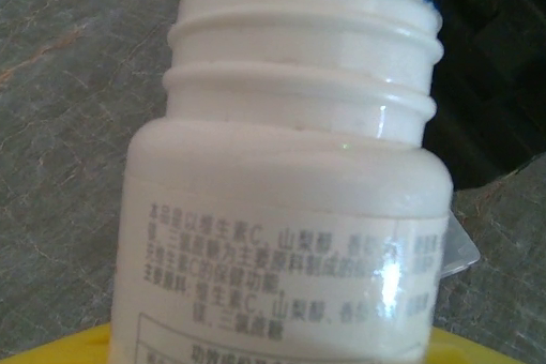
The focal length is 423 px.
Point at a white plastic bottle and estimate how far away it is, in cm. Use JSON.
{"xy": [284, 228], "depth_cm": 4.9}
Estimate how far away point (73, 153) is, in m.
0.23
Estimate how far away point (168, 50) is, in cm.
28.2
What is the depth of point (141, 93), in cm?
25.8
